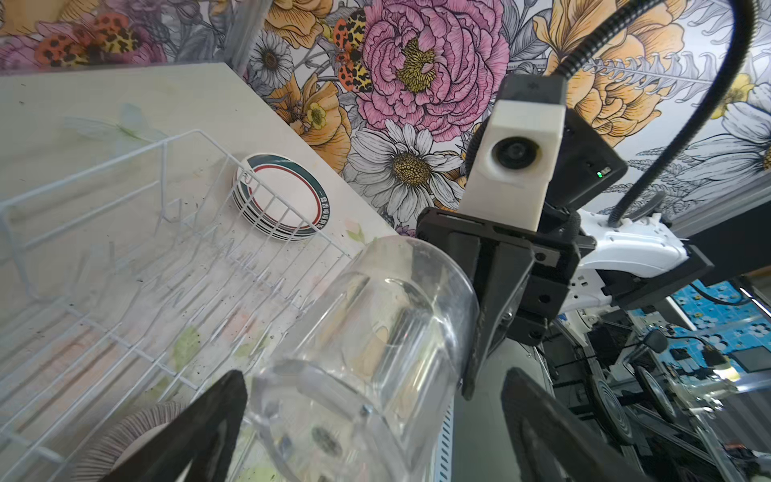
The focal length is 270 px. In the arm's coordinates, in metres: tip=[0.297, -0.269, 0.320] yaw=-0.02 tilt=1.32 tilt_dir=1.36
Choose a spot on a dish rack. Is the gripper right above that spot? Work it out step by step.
Dish rack: pixel (151, 295)
Spot straight below the gripper: (185, 480)
Error right in the image ≈ -0.107 m
Error up in the image ≈ 0.153 m
Image right, in the arm's axes = (cos(yaw), sin(yaw)) = (cos(-0.02), sin(-0.02)) = (1.000, -0.020)
Image up, in the arm's axes = (-sin(yaw), cos(yaw)) = (0.020, 1.000)
Move = error right × image right + error up × image up = -0.107 × (1.000, -0.020) + 0.153 × (0.020, 1.000) = (-0.104, 0.155) m
New position = tip + move = (0.297, -0.269) + (-0.104, 0.155) = (0.193, -0.114) m
Length of the move = √((-0.104)² + 0.155²) = 0.187 m
Lined up (within 0.02 m)? 0.187 ≥ 0.02, so no
